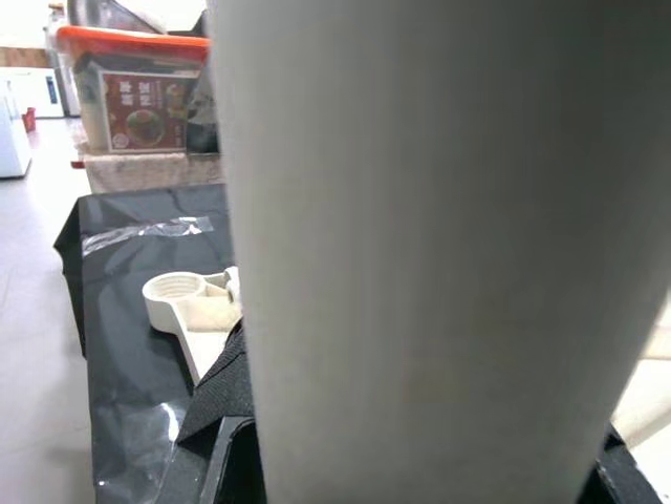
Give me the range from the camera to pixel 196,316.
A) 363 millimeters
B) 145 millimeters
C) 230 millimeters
A
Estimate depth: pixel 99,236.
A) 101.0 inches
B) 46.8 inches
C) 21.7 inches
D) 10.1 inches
C
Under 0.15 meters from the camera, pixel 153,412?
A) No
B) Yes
A
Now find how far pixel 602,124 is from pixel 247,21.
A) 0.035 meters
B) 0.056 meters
A
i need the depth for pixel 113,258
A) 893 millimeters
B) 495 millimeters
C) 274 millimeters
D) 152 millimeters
B
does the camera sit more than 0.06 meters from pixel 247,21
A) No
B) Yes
A
